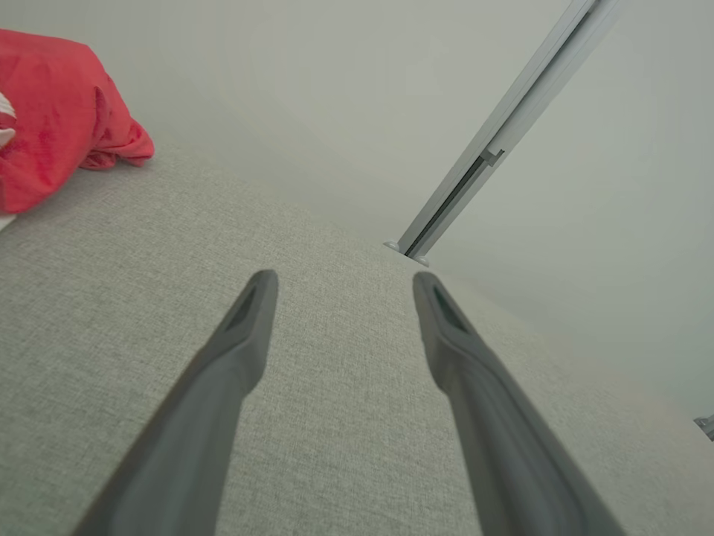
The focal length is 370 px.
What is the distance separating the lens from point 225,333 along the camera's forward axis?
82 mm

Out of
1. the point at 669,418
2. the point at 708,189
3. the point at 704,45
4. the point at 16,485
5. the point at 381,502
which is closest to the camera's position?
the point at 16,485

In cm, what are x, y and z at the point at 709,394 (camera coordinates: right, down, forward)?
(98.5, 35.4, 97.6)

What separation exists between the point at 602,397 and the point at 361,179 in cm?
50.4

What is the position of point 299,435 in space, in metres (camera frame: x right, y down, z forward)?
(-0.031, 0.092, 0.200)

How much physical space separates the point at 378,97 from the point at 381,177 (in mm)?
142

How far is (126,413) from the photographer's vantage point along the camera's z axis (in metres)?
0.168

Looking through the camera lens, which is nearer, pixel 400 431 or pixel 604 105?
pixel 400 431

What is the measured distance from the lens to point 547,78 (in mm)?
586

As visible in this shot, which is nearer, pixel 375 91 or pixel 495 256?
pixel 375 91

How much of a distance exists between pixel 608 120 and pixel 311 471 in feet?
2.385

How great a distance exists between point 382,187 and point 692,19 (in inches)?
22.06

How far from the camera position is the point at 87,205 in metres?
0.247

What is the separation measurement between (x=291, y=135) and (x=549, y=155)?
47.3 cm

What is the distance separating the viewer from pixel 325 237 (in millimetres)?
375

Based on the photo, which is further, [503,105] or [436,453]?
[503,105]

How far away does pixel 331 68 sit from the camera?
590mm

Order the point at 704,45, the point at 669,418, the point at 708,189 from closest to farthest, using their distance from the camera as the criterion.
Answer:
the point at 669,418, the point at 704,45, the point at 708,189

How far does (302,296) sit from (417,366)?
105 millimetres

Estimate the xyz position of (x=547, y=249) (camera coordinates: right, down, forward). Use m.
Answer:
(0.400, -0.038, 0.758)

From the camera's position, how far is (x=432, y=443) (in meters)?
0.239

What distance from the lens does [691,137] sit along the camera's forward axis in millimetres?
617

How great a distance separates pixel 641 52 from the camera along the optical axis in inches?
21.79
